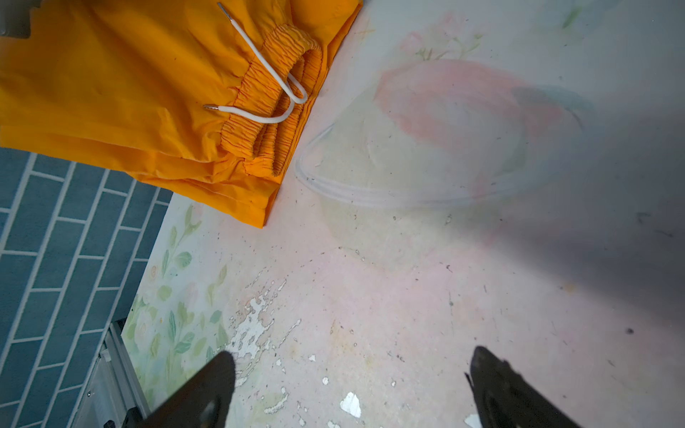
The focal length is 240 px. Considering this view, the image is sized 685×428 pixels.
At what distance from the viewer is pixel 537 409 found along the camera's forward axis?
6.3cm

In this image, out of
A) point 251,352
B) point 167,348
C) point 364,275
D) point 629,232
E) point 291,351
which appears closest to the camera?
point 629,232

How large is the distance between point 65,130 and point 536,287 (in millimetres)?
399

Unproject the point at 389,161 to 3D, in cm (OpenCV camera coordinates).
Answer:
(4.2, -5.6, 24.2)

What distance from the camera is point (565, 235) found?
0.162 meters

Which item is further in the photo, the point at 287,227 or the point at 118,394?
the point at 118,394

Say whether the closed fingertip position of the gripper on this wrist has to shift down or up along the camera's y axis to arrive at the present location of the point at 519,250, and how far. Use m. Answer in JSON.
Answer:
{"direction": "up", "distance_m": 0.031}

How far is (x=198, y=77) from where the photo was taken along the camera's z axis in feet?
0.855

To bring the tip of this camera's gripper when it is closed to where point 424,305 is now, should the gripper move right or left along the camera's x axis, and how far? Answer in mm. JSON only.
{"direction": "right", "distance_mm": 65}

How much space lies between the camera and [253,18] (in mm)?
256

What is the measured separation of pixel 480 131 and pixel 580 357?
0.163 m

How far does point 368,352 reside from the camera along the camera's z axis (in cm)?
21.9

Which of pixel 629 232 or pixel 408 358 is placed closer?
pixel 629 232

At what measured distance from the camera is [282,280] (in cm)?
28.9

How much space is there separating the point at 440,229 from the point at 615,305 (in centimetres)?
11.1

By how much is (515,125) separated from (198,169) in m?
0.332

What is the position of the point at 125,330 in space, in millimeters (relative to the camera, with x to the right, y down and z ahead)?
(-456, 209, 491)

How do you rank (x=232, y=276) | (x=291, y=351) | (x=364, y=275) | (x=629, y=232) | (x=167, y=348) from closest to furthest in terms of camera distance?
(x=629, y=232) < (x=364, y=275) < (x=291, y=351) < (x=232, y=276) < (x=167, y=348)

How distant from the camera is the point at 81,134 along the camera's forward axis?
0.217 meters

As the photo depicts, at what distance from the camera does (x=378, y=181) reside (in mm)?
245

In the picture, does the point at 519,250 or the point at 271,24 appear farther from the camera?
the point at 271,24

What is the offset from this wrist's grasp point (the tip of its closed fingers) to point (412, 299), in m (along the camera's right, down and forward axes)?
(0.057, 0.012, 0.112)

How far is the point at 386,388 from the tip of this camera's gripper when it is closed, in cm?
14.2

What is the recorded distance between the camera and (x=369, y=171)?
0.253 metres

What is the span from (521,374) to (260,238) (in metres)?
0.294

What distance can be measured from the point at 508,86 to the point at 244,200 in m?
0.302

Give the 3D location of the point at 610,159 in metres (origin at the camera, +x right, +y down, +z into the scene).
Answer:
(0.172, -0.038, 0.157)
